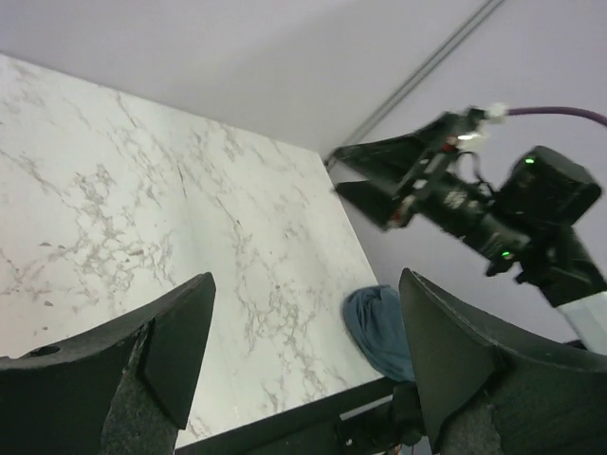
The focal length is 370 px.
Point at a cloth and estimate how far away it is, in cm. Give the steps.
Position in the image: (372, 310)
Endpoints: (368, 287), (384, 375)
Size in pixels = sqrt((384 - 368)^2 + (375 - 287)^2) = 89 px
True size: about 19.7 cm
Depth = focal length * true size / size in pixels = 370 * 19.7 / 89 = 81.9 cm
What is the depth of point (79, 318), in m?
0.50
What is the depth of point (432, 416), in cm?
10.5
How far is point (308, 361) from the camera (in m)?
0.71
